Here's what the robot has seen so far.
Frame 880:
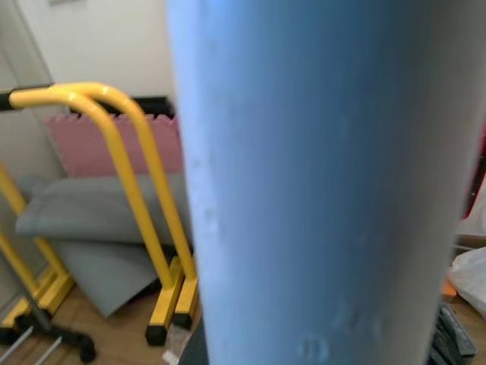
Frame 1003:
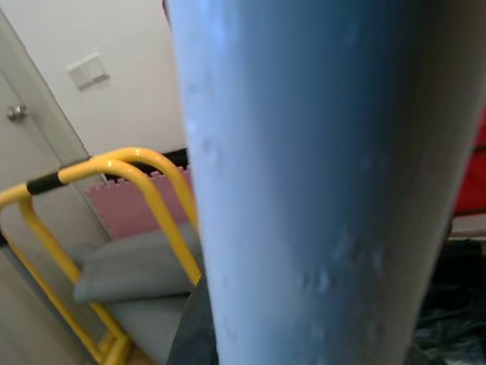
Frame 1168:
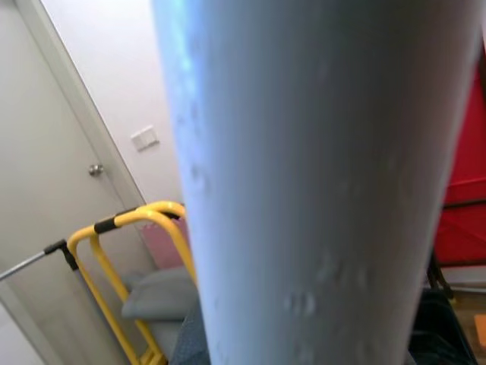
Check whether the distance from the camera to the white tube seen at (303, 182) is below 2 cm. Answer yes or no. No.
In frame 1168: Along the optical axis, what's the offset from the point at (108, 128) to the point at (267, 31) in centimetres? -129.6 cm.
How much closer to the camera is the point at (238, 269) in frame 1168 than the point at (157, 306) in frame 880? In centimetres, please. 82.6 cm.
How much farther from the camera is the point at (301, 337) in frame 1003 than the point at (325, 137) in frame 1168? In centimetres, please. 3.6 cm.
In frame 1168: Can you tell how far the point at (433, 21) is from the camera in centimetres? 3.6 cm.
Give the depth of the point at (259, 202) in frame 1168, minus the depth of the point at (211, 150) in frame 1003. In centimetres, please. -2.1 cm.
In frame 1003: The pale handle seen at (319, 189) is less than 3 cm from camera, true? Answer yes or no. No.
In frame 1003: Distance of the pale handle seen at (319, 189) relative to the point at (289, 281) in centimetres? 2.4 cm.
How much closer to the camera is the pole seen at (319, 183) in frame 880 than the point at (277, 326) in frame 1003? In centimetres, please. 2.9 cm.
